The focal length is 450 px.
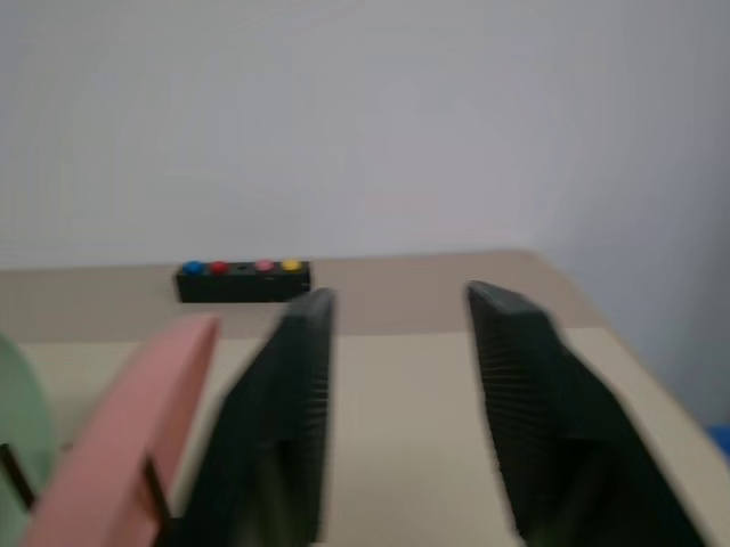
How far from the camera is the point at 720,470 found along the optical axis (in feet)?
1.034

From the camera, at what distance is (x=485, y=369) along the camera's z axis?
8.7 centimetres

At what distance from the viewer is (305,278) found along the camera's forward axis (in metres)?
0.569

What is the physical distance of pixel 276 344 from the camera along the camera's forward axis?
0.071 meters

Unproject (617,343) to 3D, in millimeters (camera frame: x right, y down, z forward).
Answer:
(267, 74, 457)

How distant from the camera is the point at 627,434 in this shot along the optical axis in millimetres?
61

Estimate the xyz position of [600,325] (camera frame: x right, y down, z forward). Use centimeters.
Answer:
(26.6, 5.8, 48.8)

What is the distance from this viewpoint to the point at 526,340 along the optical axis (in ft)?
0.232

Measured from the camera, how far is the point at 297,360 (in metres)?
0.068

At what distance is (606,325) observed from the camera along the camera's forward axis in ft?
1.601

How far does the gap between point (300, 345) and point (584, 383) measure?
43 mm

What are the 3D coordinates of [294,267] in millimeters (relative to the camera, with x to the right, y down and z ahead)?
(-80, -6, 570)

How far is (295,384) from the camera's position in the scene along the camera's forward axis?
65mm
